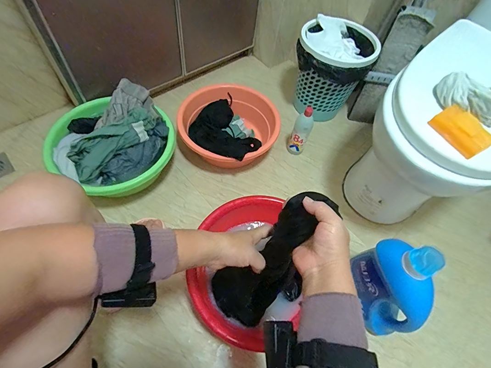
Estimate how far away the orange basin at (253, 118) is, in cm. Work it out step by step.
Edge pixels: (176, 126), (281, 126)
True size ~ 36.9 cm
Apparent size = 281 - 176 = 105 px
Focal length ~ 270 px
Distance = focal length * true size / apparent size = 270 * 36.9 / 105 = 94.9 cm
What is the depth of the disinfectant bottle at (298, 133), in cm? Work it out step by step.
Edge pixels: (310, 106), (292, 154)
True size ~ 17.6 cm
Apparent size = sqrt((310 - 292)**2 + (154 - 106)**2) = 51 px
Distance = focal length * true size / apparent size = 270 * 17.6 / 51 = 93.2 cm
